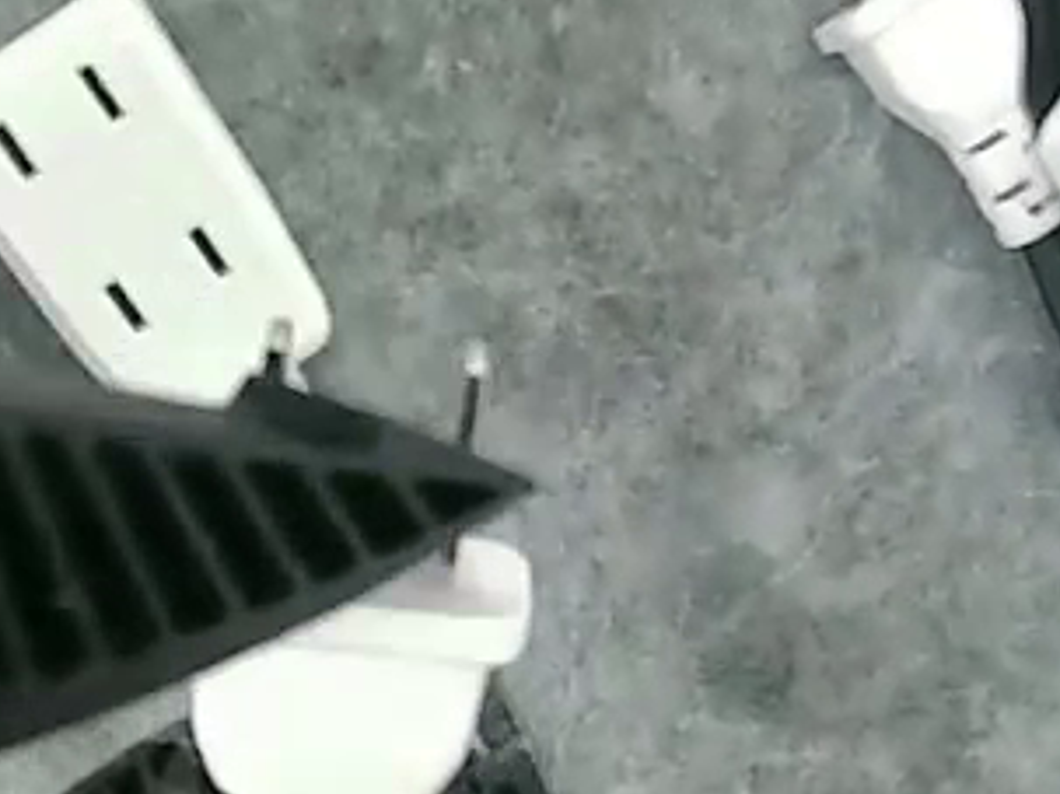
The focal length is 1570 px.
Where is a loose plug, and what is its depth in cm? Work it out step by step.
Location: (946, 19)
Edges: (847, 64), (1022, 31)
Apparent size = sqrt((1022 - 847)**2 + (64 - 31)**2) = 178 px
Real size ~ 2.2 cm
Distance = focal length * real size / apparent size = 1570 * 2.2 / 178 = 19.4 cm
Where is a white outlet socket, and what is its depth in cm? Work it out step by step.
Location: (120, 197)
Edges: (26, 287), (240, 149)
Apparent size = sqrt((240 - 26)**2 + (287 - 149)**2) = 255 px
Real size ~ 3.0 cm
Distance = focal length * real size / apparent size = 1570 * 3.0 / 255 = 18.5 cm
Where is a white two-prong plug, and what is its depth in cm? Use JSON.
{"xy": [320, 757], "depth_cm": 12.2}
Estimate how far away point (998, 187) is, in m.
0.20
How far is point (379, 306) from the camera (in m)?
0.21
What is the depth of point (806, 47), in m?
0.21
